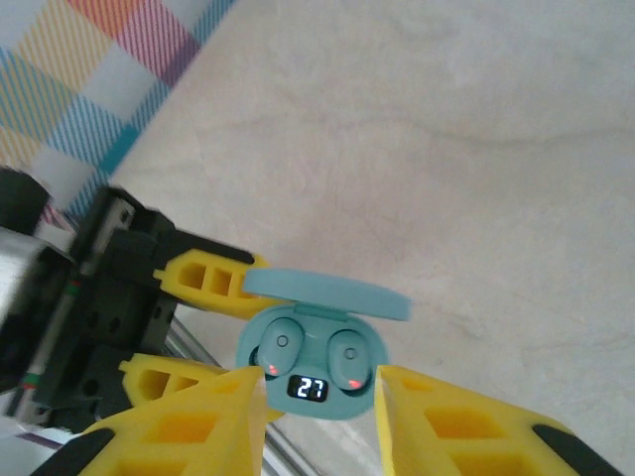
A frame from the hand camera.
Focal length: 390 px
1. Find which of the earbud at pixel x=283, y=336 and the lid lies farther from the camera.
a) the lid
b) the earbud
b
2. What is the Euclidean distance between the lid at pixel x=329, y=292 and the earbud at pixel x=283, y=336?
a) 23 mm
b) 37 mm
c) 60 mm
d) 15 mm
b
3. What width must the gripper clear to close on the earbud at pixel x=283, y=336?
15 mm.
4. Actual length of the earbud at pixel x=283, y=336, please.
22 mm.
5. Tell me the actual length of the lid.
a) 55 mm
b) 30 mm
a
